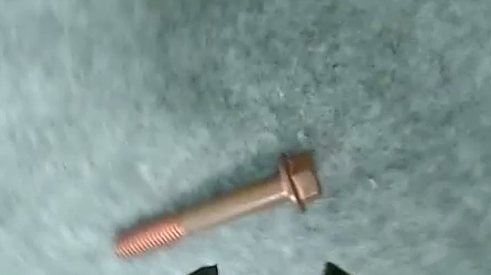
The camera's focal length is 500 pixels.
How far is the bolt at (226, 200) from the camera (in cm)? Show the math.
Physical span ≈ 7.2 cm
Edge pixels: (124, 229), (316, 175)
Apparent span = √((316 - 124)² + (229 - 175)²) = 199 px
Depth = focal length × physical span / apparent span = 500 × 7.2 / 199 = 18.1 cm
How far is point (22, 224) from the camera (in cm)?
17.9
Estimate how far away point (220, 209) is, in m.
0.17
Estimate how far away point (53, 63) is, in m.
0.16
